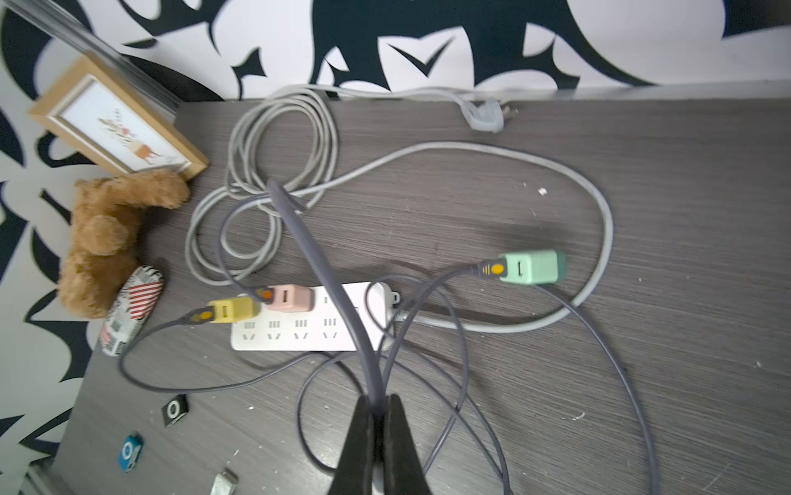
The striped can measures 6 cm across.
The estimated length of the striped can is 16 cm.
